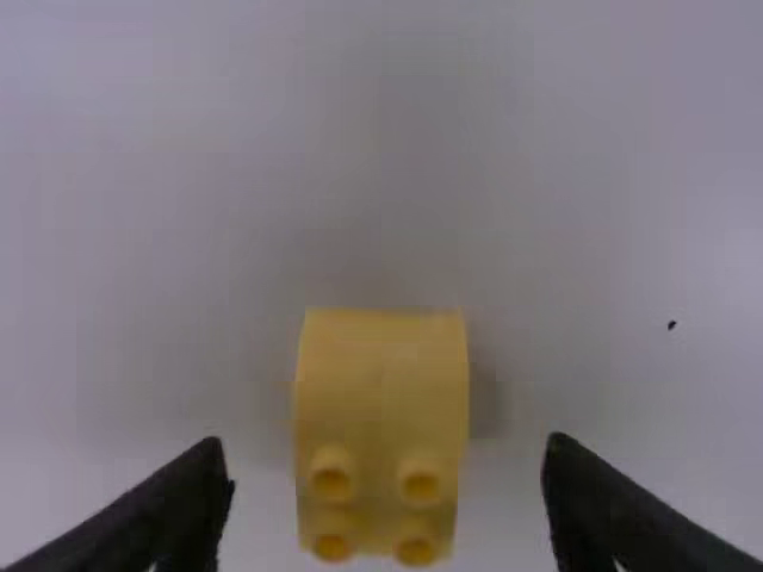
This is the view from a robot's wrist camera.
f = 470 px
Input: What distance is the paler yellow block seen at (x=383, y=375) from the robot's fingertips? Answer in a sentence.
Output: The Euclidean distance from the gripper fingertips to the paler yellow block seen at (x=383, y=375) is 22 mm.
